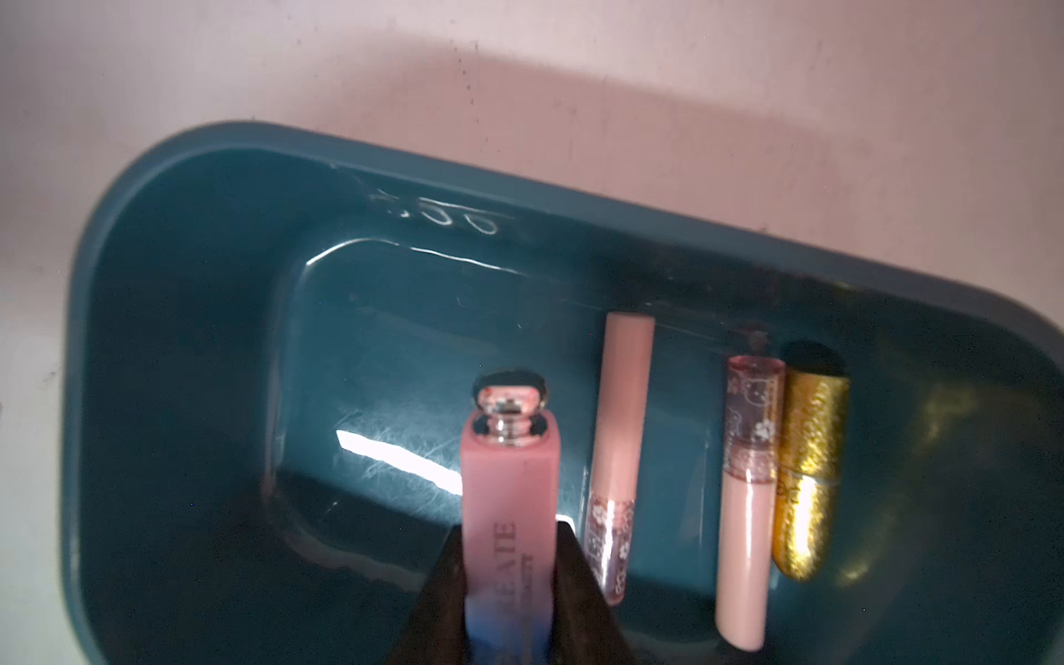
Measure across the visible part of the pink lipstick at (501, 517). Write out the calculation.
Physical size: about 1.8 cm
Endpoints: (461, 517), (555, 517)
Size in pixels = 555 - 461 = 94 px
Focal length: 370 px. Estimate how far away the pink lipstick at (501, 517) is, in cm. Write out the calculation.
Depth = focal length * physical size / size in pixels = 370 * 1.8 / 94 = 7.1 cm
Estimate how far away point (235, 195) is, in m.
0.107
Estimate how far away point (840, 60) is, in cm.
13.2
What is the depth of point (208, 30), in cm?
14.4
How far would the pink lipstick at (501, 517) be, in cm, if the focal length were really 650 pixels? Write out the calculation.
Depth = focal length * physical size / size in pixels = 650 * 1.8 / 94 = 12.4 cm
